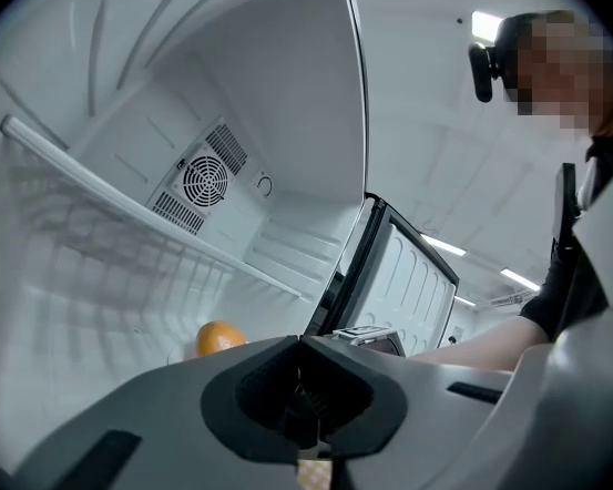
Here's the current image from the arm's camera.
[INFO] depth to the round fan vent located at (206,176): 23.5 cm.
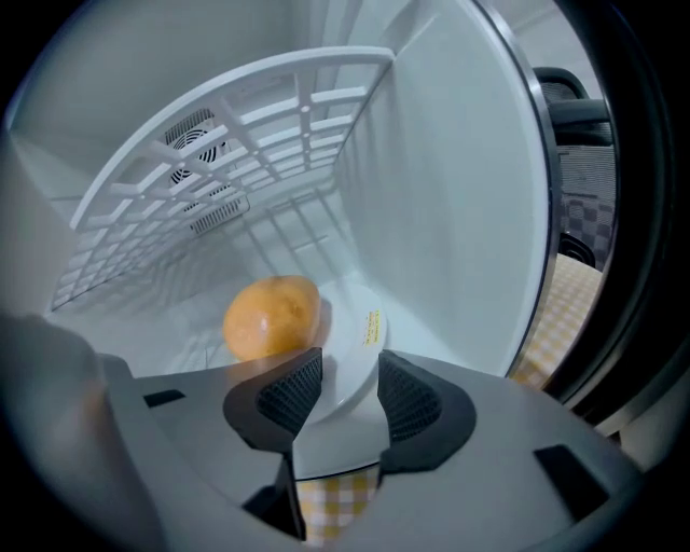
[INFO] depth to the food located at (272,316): 10.5 cm.
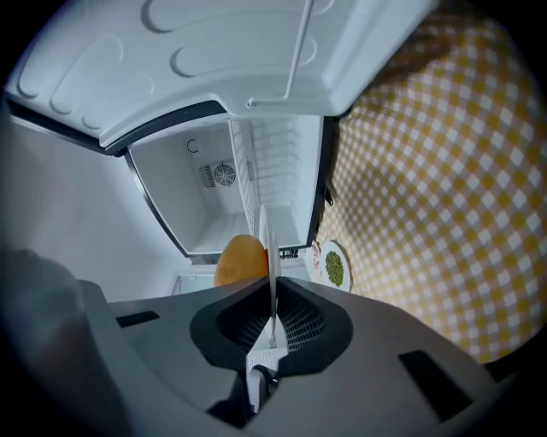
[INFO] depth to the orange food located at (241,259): 12.1 cm.
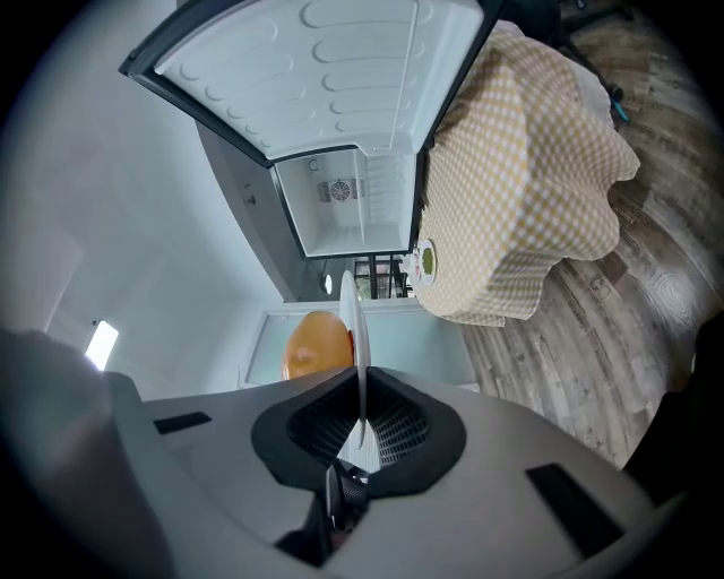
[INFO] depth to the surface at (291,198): 52.8 cm.
